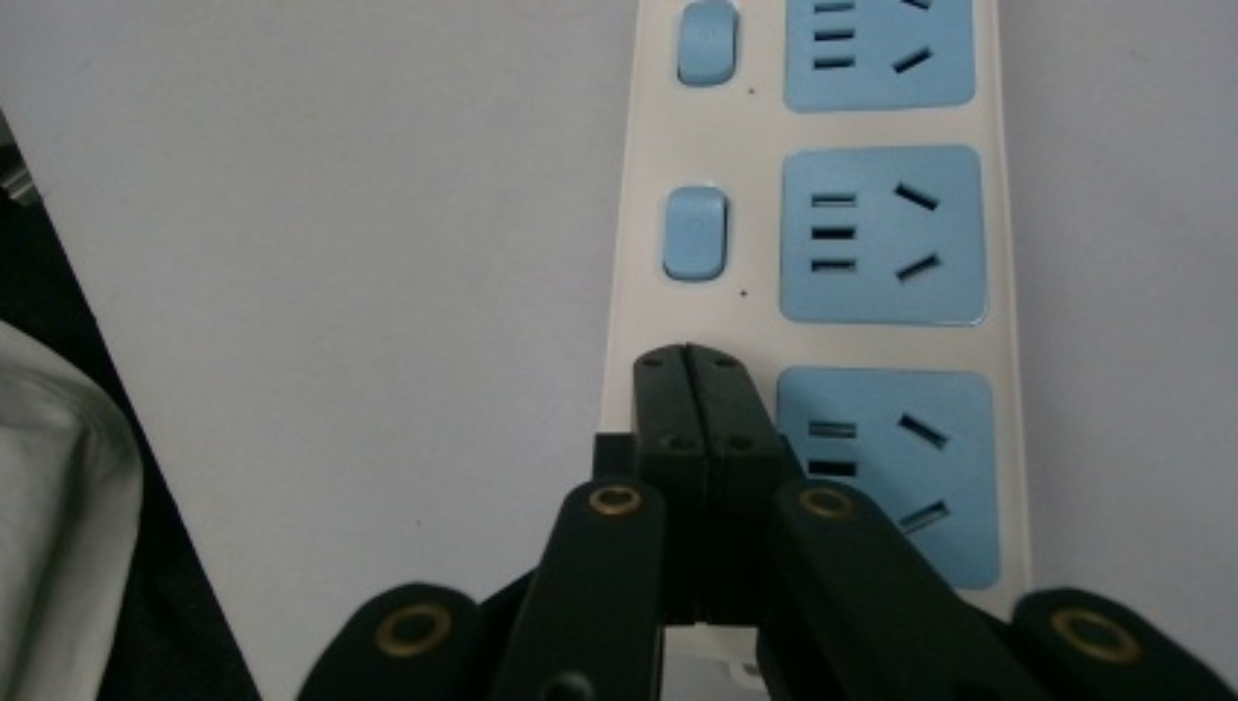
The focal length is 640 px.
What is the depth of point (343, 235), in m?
0.171
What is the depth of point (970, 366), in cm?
10.3
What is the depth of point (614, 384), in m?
0.104
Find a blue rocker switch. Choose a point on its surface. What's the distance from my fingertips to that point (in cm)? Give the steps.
Where the fingertips would meet: pixel (668, 387), depth ≈ 11.2 cm
Blue rocker switch: pixel (693, 249), depth ≈ 11.7 cm
Forward = object depth - fingertip depth = 11.7 - 11.2 = 0.5 cm
Right of the fingertips ≈ 0.5 cm
Down from the fingertips ≈ -2.5 cm
Distance = sqrt(forward^2 + right^2 + down^2) = sqrt(0.5^2 + 0.5^2 + (-2.5)^2) = 2.6 cm
